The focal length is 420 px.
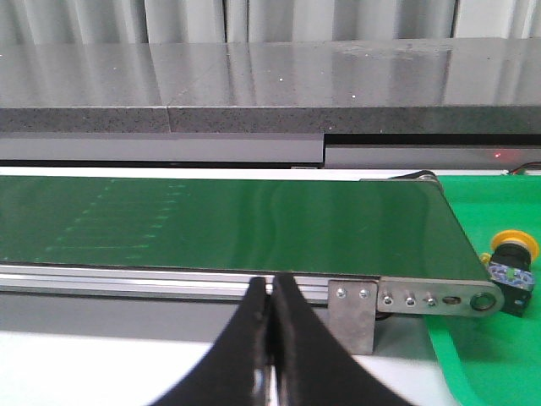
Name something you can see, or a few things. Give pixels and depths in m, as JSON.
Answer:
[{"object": "button", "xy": [513, 265], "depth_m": 0.355}, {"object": "green conveyor belt", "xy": [221, 222], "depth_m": 0.363}, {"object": "green tray", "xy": [473, 356], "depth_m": 0.311}]

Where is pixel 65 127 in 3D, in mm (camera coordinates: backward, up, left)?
(-614, 96, 296)

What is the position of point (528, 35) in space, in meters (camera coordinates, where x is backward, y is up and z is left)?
(-1.056, 0.398, -0.657)

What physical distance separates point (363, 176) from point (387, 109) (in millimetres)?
97

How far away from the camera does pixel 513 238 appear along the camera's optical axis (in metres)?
0.388

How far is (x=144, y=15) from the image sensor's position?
43.71 inches

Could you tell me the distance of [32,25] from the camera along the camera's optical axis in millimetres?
1096

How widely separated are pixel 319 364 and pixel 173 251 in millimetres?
267

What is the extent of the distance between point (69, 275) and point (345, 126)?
0.393 m

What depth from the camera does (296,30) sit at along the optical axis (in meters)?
1.096

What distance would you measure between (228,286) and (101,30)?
1.037m

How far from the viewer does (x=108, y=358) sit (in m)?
0.326

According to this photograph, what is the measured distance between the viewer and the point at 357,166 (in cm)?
61.8

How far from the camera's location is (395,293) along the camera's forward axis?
28.7cm

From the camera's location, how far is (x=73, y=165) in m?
0.662

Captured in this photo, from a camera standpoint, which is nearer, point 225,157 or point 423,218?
point 423,218

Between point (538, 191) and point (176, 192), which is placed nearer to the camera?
point (176, 192)

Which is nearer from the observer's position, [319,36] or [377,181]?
[377,181]
